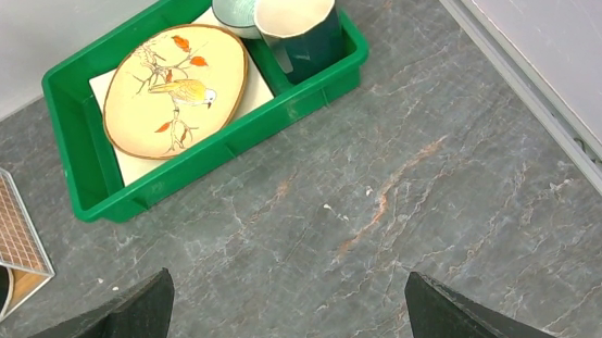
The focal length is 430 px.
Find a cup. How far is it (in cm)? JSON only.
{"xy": [297, 17], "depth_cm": 41.3}
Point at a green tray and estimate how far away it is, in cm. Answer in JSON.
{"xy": [84, 180], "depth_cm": 51.0}
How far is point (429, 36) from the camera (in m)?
0.496
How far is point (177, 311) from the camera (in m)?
0.469
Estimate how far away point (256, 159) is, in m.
0.505
